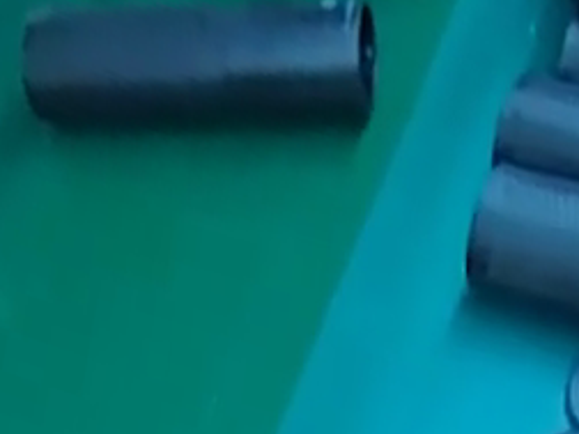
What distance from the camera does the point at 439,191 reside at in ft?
2.611

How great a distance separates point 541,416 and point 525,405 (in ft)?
0.039

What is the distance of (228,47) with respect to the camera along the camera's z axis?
73.1 cm

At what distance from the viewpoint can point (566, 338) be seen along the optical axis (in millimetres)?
630

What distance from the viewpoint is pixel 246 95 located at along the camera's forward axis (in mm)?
740

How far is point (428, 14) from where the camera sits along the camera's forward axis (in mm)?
928

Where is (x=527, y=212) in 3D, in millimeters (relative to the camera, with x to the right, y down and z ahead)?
(98, -2, 623)

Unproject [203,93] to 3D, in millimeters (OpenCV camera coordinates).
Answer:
(-41, -60, 742)

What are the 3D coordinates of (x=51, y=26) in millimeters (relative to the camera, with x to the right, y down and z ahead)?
(-113, -92, 754)

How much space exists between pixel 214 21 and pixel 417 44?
247 millimetres

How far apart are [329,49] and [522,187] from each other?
14.3 cm

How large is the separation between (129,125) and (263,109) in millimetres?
70

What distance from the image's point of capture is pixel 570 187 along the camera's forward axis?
2.051ft

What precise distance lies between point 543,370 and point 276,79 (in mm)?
202

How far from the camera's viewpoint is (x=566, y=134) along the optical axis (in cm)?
64.6

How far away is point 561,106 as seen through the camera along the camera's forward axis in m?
0.655

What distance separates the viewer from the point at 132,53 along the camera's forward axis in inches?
29.19
